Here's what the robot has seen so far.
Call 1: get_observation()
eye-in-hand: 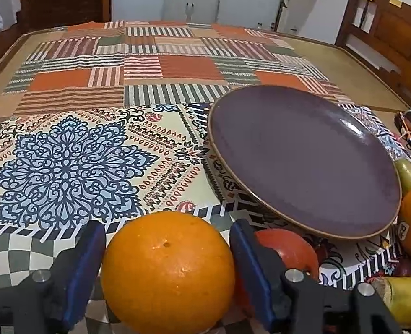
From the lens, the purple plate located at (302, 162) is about 8.5 in away.
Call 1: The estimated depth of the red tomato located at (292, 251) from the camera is 4.4 in.
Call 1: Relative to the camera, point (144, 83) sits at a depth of 25.3 in.
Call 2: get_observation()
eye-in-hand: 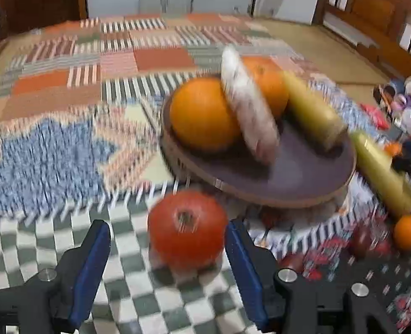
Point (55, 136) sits 8.9 in from the camera.
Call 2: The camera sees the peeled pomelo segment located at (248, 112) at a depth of 7.1 in.
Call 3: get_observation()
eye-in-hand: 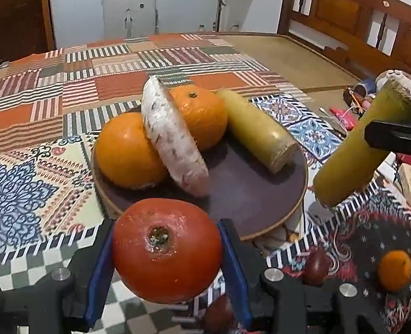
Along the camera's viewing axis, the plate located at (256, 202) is 8.2 in out.
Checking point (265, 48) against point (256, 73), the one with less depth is point (256, 73).
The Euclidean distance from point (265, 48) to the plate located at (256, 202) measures 48.1 in.
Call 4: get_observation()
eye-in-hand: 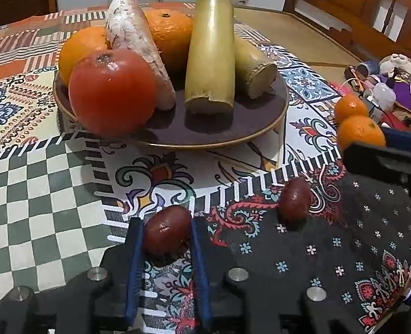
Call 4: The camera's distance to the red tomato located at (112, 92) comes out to 4.3 in.
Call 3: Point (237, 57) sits 41.3 in from the camera.
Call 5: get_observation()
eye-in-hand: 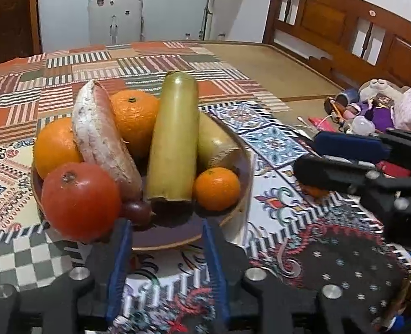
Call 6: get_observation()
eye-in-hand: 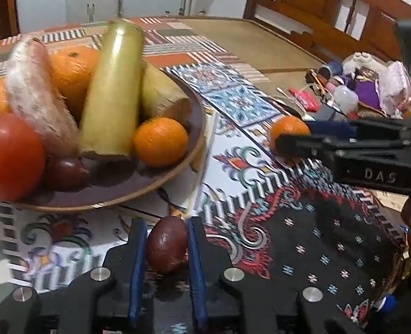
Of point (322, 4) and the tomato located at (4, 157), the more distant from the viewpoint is point (322, 4).
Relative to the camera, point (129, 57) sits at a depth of 6.3 in.
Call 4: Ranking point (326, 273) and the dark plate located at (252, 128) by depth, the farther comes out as the dark plate located at (252, 128).
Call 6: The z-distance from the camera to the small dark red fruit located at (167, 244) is 4.4 in.
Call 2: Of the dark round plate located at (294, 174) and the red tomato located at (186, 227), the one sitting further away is the dark round plate.
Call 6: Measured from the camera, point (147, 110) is 6.9 in away.
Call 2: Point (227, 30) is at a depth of 40.5 in.
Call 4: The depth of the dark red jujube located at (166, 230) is 4.4 in.
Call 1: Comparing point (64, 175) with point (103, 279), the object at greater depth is point (64, 175).
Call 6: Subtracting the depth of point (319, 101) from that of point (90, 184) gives -25.1 in.
